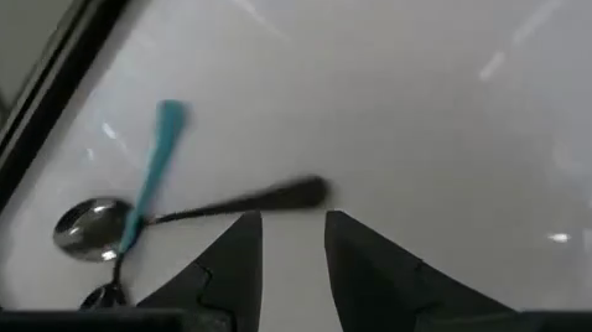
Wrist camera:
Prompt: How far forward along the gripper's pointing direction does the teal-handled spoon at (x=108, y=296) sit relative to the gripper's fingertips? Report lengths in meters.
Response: About 0.106 meters, forward only.

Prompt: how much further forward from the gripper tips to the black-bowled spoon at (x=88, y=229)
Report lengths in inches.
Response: 4.9 inches ahead.

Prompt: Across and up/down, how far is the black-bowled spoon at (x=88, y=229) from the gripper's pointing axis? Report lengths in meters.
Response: It's 0.118 meters left and 0.074 meters down in the gripper's frame.

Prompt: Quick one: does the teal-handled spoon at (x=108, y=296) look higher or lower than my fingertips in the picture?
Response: The teal-handled spoon at (x=108, y=296) is lower in the picture.

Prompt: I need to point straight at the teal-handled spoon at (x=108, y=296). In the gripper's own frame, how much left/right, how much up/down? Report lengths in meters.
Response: In the tool frame, pointing the fingers straight at the teal-handled spoon at (x=108, y=296) calls for a shift of 0.104 meters left and 0.110 meters down.

